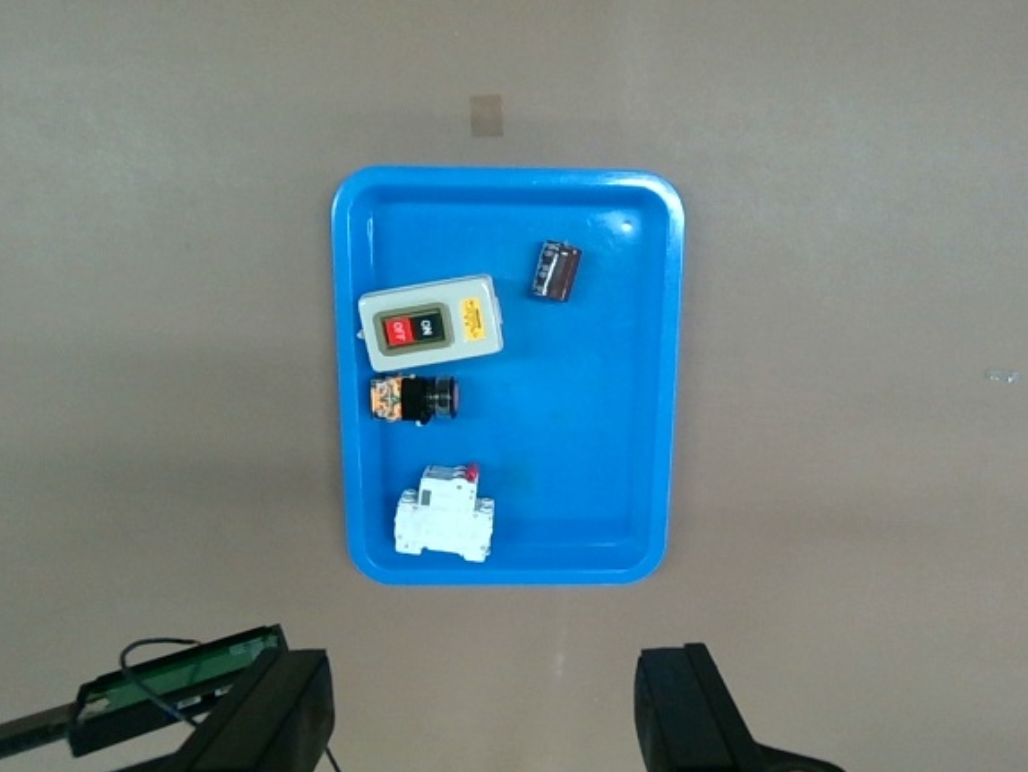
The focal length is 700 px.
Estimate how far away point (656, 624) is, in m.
0.629
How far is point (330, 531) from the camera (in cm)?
59.9
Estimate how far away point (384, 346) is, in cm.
51.0
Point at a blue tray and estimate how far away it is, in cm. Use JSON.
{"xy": [565, 421], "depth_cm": 58.2}
